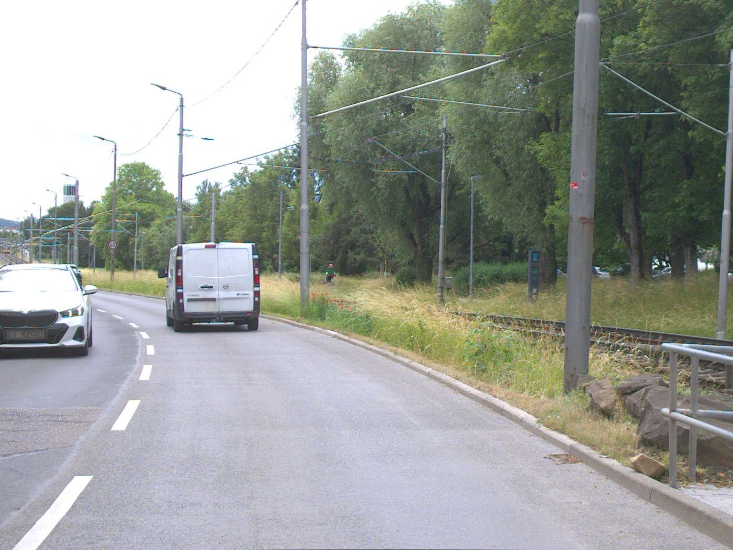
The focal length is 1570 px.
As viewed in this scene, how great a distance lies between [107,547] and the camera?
8401 millimetres

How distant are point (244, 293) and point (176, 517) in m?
24.2

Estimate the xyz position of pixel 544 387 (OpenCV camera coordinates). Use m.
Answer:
(1.96, 1.24, 17.31)

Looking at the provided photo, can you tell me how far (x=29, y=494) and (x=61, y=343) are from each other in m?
15.6

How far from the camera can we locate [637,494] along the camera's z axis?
10.1 metres

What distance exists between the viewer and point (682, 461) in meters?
10.1

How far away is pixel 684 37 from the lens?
50.9m

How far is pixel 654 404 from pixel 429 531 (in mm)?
3299

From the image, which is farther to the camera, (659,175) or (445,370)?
(659,175)

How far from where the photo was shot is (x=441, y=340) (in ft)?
78.4

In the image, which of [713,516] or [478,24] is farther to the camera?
[478,24]

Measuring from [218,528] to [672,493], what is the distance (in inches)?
111

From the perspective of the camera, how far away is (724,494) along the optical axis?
401 inches

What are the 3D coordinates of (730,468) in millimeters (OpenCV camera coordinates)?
(2444, 1292, 10527)

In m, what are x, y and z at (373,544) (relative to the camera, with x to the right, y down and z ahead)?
(0.04, 1.44, 8.45)

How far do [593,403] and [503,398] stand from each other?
292 centimetres

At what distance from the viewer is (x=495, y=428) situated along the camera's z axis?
13916 millimetres

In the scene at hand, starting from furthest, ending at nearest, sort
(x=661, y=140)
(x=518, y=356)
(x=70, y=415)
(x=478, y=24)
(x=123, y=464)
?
1. (x=478, y=24)
2. (x=661, y=140)
3. (x=518, y=356)
4. (x=70, y=415)
5. (x=123, y=464)

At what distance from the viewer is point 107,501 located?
9883 mm

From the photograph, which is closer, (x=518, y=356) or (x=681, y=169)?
(x=518, y=356)

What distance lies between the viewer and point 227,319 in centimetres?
3331

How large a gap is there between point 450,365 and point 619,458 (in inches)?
451

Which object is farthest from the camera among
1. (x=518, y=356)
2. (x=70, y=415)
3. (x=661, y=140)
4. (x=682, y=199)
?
(x=661, y=140)
